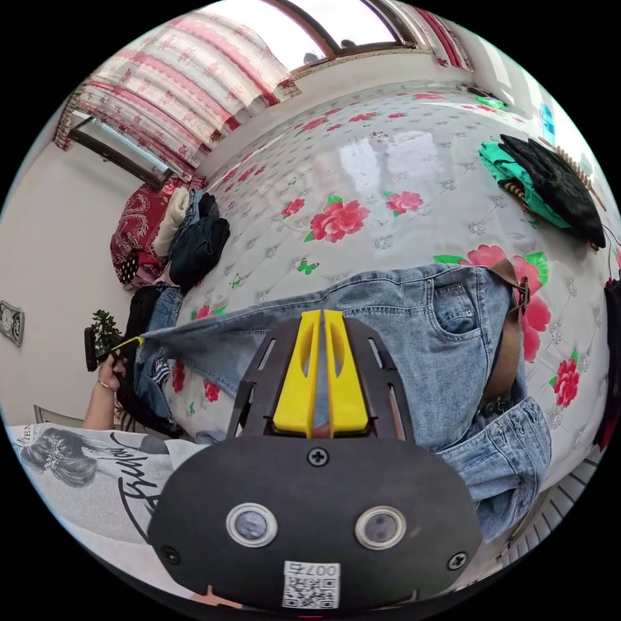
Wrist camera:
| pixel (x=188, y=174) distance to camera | 130 centimetres. |
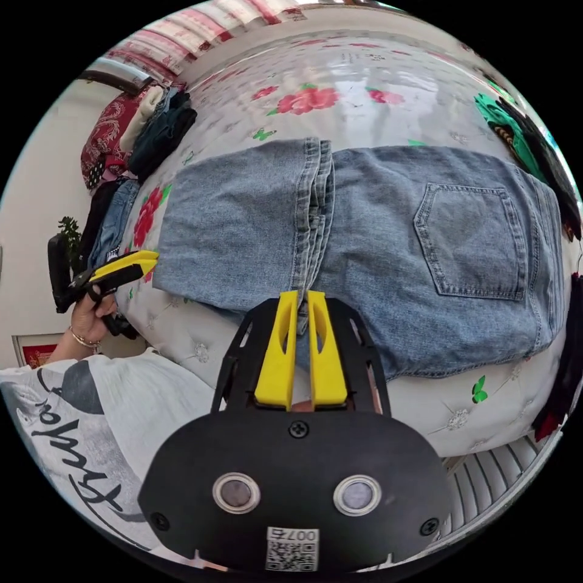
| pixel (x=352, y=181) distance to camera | 18 centimetres. |
